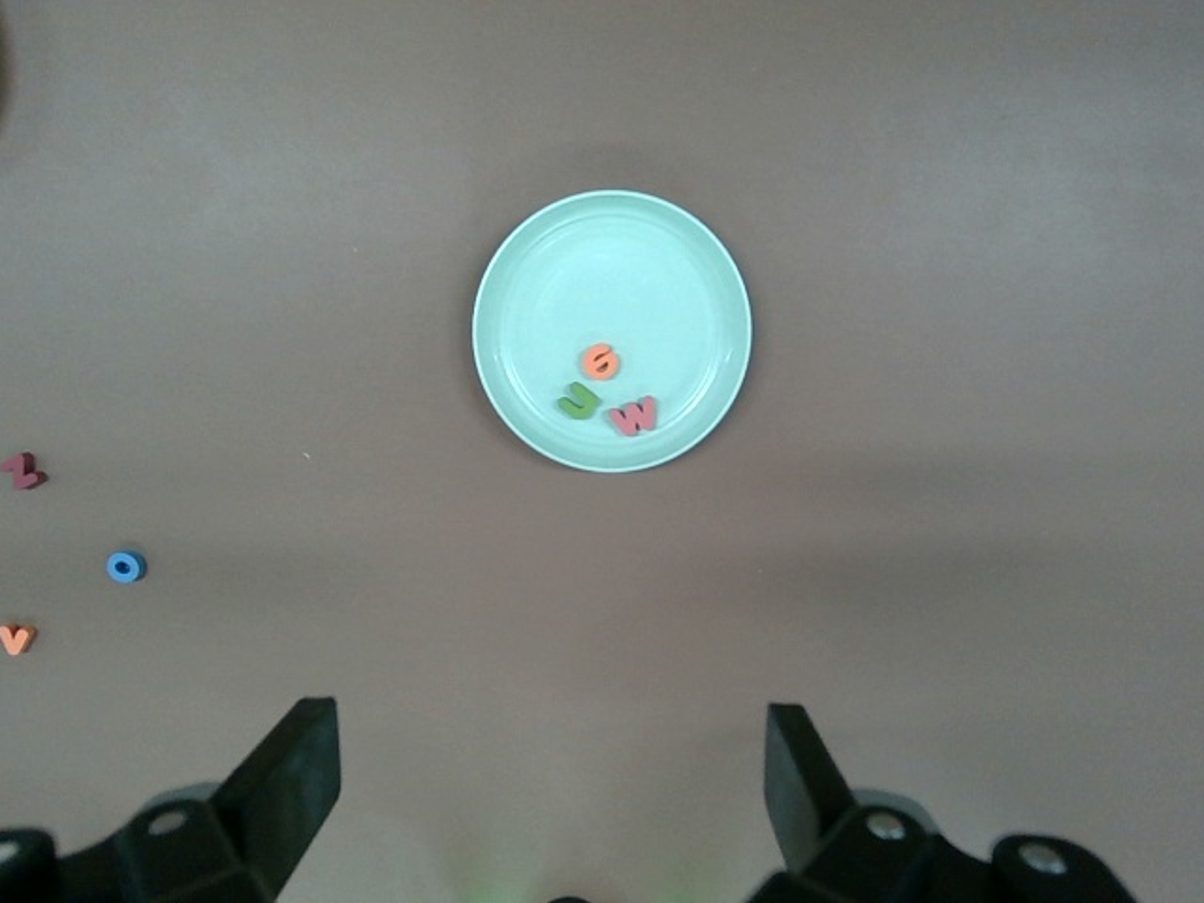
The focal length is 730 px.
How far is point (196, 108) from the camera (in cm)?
50.5
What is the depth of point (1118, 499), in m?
0.572
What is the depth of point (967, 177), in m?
0.520
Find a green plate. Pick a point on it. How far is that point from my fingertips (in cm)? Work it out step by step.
Where the fingertips would meet: at (558, 719), depth ≈ 16.4 cm
Green plate: at (604, 256), depth ≈ 52.5 cm
Ahead = object depth − fingertip depth = 52.5 − 16.4 = 36.1 cm
Right of the fingertips ≈ 0.9 cm
Down from the fingertips ≈ -20.2 cm
Straight-line distance = √(ahead² + right² + down²) = √(36.1² + 0.9² + (-20.2)²) = 41.4 cm
